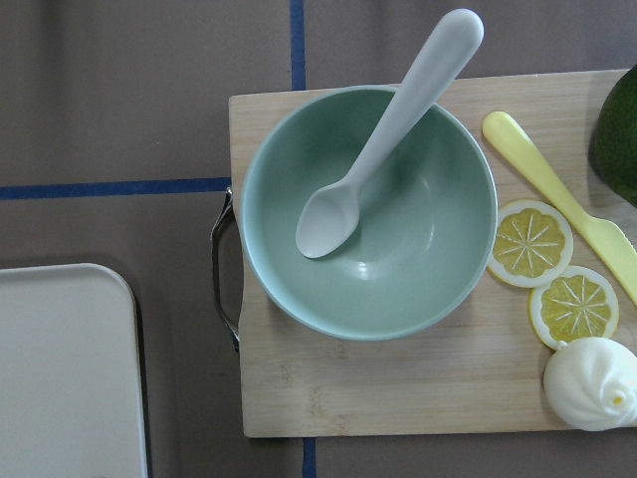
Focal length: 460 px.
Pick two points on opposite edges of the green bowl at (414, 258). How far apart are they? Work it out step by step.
Physical span ≈ 13.4 cm
Opposite edges: (368, 87), (368, 340)
Span in the image = 340 − 87 = 253 px
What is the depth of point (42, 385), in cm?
34.3
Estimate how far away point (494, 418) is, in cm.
30.9
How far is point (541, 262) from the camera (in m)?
0.306
